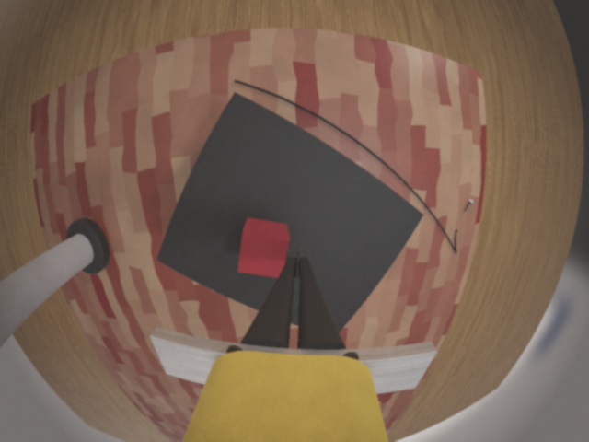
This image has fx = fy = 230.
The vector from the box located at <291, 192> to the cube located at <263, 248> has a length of five centimetres.
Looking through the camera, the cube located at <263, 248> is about sixteen centimetres away.
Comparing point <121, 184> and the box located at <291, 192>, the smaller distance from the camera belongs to the box located at <291, 192>.
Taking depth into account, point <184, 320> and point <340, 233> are twenty-eight centimetres apart.
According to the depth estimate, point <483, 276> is one hundred forty-three centimetres from the camera.
